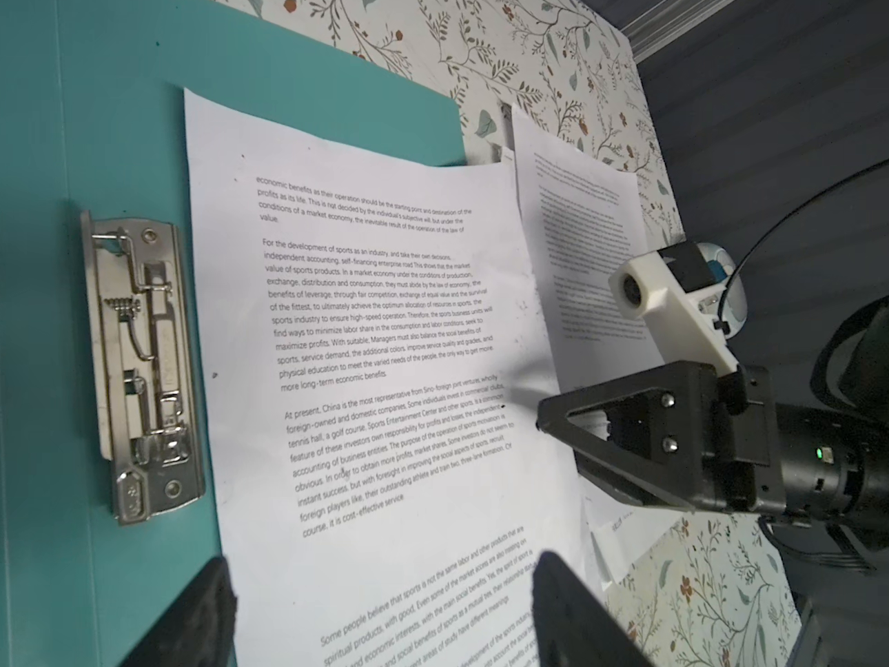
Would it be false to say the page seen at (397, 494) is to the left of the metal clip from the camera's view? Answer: Yes.
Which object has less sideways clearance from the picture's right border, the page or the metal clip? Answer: The page.
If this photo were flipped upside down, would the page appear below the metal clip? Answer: No.
